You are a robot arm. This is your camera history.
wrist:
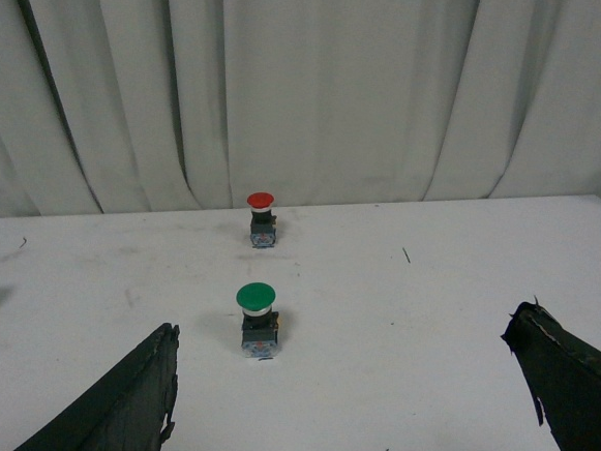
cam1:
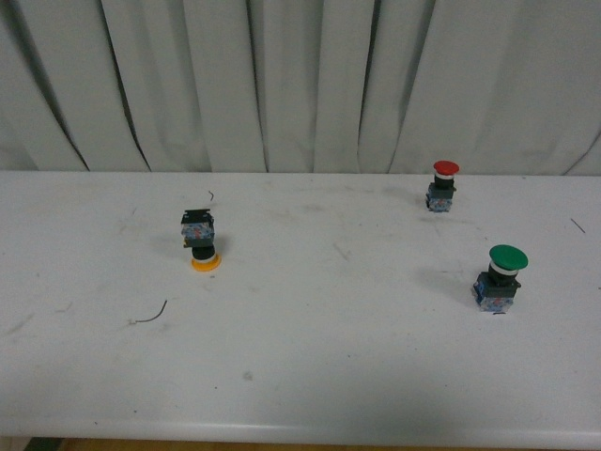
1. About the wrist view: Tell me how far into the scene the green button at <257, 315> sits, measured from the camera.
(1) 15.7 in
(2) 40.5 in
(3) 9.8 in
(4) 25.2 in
1
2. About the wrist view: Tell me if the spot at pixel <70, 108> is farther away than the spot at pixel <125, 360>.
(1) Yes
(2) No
1
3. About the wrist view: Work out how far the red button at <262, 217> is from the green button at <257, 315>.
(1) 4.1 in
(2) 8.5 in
2
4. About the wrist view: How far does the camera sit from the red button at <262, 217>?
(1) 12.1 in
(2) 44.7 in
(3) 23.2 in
3
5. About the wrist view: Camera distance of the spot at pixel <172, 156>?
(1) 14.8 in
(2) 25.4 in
2
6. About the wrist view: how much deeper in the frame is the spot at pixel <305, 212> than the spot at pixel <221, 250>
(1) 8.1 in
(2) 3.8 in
2
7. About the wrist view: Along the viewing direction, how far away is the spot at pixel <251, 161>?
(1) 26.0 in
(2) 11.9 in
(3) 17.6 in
1
